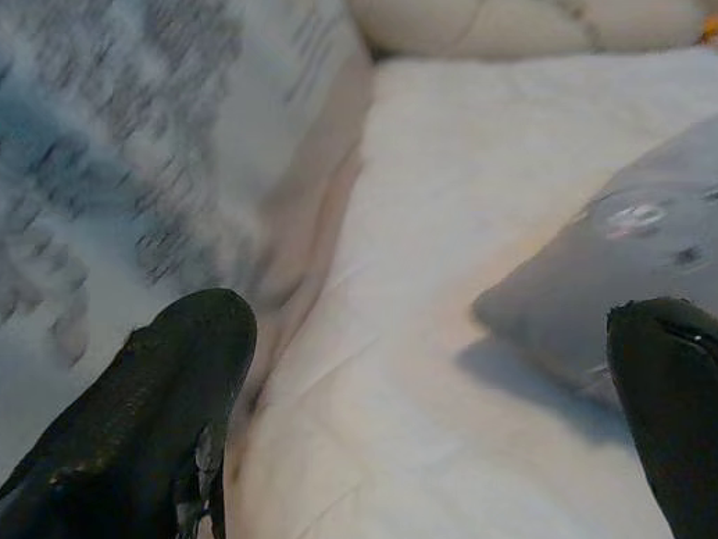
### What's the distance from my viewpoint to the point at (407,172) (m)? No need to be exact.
0.71

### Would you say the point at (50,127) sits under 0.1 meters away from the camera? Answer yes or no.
no

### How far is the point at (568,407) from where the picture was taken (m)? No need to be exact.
0.37

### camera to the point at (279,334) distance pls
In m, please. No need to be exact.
0.47

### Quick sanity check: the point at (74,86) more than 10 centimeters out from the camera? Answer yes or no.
yes

